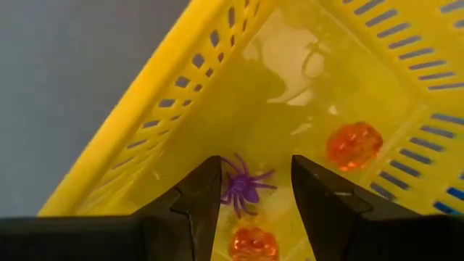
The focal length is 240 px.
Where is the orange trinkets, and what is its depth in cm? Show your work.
Position in the image: (353, 146)
Endpoints: (335, 164), (372, 127)
Span in pixels = sqrt((372 - 335)**2 + (164 - 127)**2) = 52 px
Actual span ~ 2.3 cm
Distance from the camera = focal length * actual span / span in pixels = 240 * 2.3 / 52 = 10.6 cm
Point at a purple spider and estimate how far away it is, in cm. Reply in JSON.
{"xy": [243, 184], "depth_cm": 11.0}
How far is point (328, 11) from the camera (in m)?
0.098
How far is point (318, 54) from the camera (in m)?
0.101
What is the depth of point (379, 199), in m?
0.065
